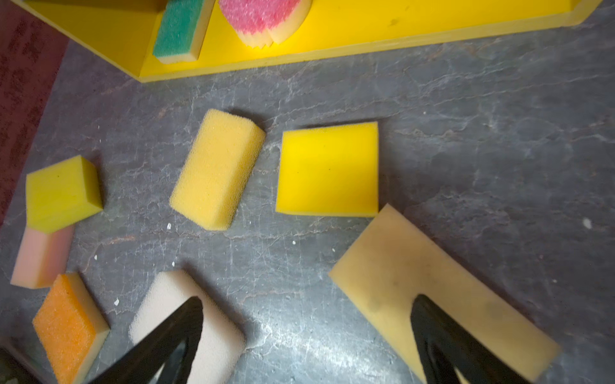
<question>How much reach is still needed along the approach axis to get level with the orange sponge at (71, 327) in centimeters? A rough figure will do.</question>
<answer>About 10 cm.</answer>
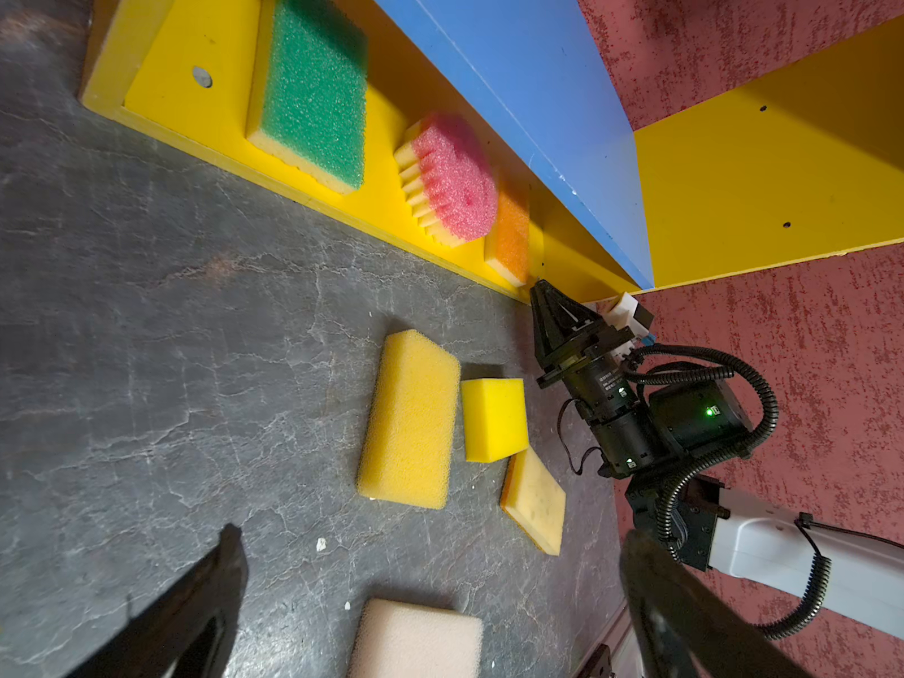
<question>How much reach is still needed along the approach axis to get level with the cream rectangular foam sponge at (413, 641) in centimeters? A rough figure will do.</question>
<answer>About 8 cm.</answer>
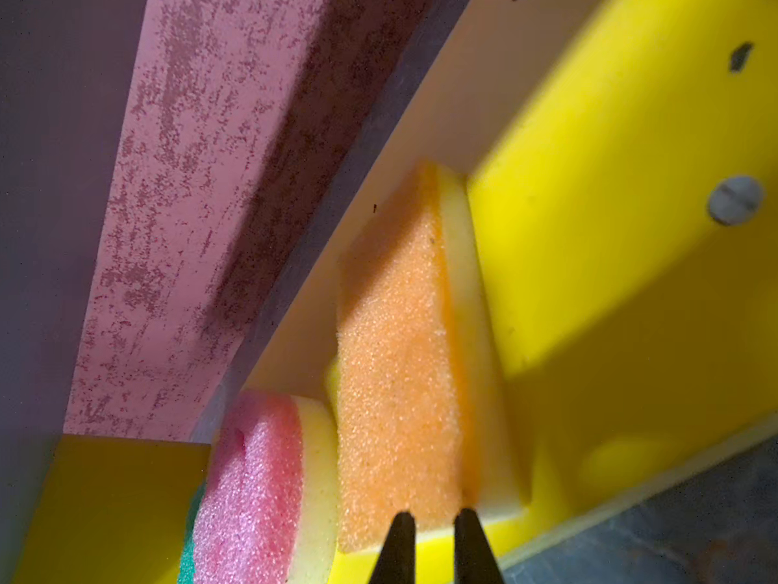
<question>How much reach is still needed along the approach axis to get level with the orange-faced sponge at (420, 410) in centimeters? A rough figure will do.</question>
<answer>About 4 cm.</answer>
